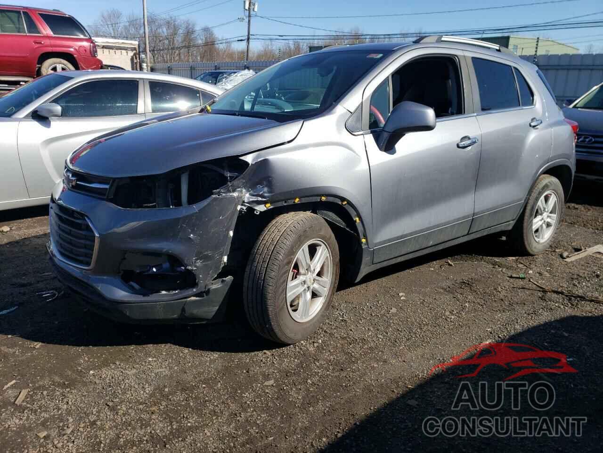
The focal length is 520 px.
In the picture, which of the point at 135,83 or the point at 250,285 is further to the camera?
the point at 135,83

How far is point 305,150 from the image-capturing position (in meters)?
3.20

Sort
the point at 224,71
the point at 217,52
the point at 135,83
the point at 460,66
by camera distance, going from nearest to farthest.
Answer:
the point at 460,66 → the point at 135,83 → the point at 224,71 → the point at 217,52

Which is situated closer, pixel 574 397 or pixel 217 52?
pixel 574 397

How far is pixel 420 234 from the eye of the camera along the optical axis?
393 cm

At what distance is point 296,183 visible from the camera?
3127mm

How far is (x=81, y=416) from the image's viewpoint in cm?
262

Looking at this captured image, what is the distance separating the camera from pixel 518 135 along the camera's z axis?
4.51 m

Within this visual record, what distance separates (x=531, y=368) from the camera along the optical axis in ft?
10.3

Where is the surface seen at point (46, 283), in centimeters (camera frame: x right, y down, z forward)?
(-206, 46, 422)

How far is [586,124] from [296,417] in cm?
728

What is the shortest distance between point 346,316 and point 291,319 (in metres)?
0.69

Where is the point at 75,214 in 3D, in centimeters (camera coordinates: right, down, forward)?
(-135, -7, 313)

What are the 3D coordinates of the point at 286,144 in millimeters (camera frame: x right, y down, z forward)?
(-92, -495, 3146)

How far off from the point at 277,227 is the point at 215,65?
31097mm

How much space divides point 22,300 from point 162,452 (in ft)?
7.05

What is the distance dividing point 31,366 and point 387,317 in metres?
2.33

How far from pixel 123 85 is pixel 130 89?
0.10 meters

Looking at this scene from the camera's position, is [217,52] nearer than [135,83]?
No

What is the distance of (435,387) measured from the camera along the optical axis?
2.95 m

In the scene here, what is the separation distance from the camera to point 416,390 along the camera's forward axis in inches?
115

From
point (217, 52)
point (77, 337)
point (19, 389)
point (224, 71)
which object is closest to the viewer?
point (19, 389)

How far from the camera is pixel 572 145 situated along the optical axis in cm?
520
